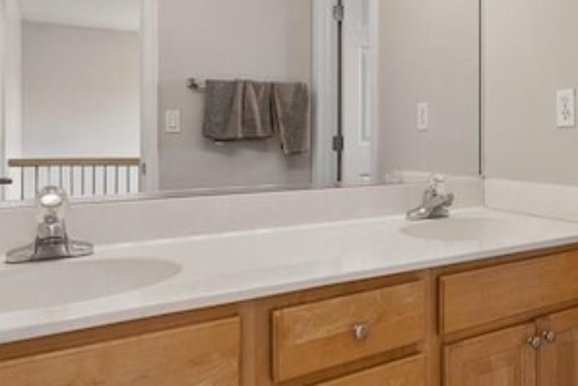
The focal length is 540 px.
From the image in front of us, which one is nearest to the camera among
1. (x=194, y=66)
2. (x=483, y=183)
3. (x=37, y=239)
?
(x=37, y=239)

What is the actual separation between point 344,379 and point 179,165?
0.73 metres

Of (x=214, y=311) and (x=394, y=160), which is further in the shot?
(x=394, y=160)

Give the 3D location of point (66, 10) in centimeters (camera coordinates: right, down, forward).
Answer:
(-52, -45, 144)

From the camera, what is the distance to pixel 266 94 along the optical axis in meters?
1.59

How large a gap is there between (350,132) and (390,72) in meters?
0.26

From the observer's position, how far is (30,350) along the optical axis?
0.89 meters

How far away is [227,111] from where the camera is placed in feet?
5.12

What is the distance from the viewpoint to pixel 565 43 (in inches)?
56.7

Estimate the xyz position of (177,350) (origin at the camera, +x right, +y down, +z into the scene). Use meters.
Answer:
(-0.16, 0.24, 0.96)

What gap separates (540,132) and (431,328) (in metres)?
0.78

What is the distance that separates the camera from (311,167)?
166 cm

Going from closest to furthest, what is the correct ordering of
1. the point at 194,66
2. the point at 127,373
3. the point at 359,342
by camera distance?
the point at 127,373 < the point at 359,342 < the point at 194,66

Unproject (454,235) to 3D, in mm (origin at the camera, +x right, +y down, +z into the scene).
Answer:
(512, 132, 1615)

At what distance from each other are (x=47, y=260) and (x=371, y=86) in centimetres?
100

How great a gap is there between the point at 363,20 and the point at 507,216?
31.1 inches

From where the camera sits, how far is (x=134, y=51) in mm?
1482

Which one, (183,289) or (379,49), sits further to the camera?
(379,49)

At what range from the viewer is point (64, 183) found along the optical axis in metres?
1.42

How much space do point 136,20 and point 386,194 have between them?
0.86m

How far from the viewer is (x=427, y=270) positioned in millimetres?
1157

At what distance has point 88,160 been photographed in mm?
1446

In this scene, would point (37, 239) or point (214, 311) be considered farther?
point (37, 239)
